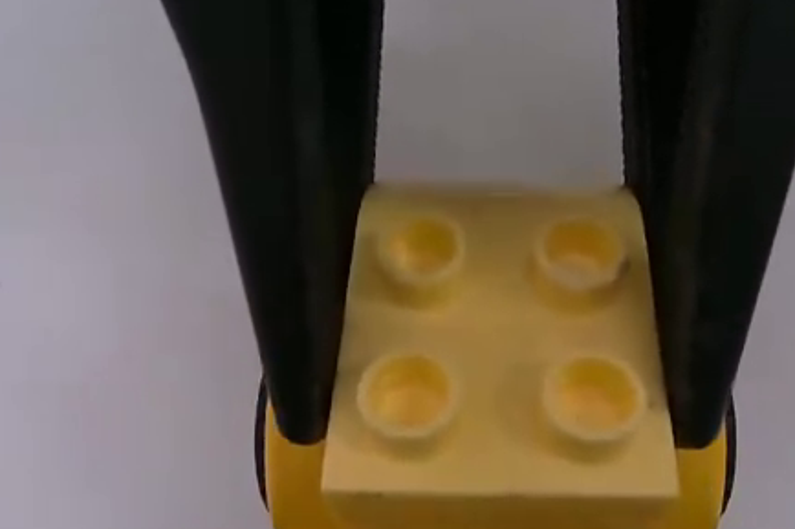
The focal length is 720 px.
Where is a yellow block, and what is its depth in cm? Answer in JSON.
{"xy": [502, 423], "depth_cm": 6.9}
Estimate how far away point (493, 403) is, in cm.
7.0
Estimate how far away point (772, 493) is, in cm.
11.3
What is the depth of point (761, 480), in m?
0.11
